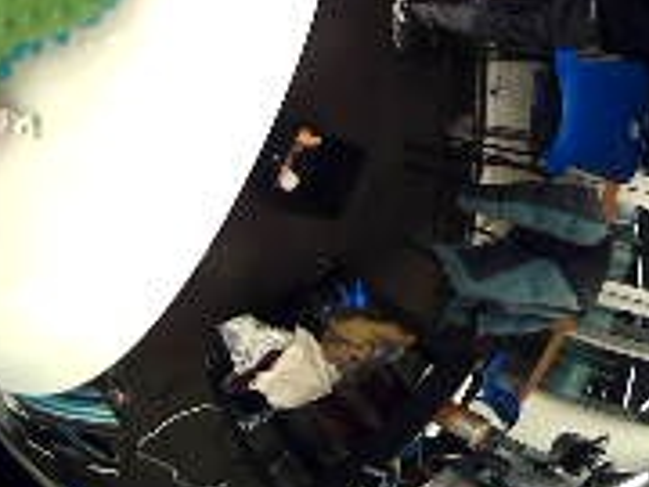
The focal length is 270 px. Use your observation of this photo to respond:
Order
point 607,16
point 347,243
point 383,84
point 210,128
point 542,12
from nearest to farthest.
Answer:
point 210,128 → point 607,16 → point 542,12 → point 383,84 → point 347,243

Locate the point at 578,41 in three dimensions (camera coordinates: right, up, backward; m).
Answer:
(0.842, 0.575, -0.446)

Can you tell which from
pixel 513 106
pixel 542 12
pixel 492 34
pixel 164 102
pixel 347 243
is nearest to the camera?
pixel 164 102

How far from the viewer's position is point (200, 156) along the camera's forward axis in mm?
214

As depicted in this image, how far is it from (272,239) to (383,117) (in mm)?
769

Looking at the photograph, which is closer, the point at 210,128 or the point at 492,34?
the point at 210,128

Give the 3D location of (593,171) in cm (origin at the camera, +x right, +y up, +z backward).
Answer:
(98.7, 16.0, -67.6)

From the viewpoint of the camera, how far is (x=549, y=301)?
0.829 meters

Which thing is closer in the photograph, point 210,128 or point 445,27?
point 210,128

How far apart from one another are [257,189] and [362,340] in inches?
26.11

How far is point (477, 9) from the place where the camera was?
657 millimetres

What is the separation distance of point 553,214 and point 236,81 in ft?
3.566

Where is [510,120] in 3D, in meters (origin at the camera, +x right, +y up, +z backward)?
(1.510, 0.884, -1.684)

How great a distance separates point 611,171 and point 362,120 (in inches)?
42.37

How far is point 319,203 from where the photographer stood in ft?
3.501

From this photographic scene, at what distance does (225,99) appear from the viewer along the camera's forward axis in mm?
200

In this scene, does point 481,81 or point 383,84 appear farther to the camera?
point 481,81

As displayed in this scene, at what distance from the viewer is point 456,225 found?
1.987m

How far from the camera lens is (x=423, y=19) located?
878 millimetres

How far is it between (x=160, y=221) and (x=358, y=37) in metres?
1.127

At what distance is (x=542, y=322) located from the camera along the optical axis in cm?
101.1

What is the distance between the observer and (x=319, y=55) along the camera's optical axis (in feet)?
2.868

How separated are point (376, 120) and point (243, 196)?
70.4 cm
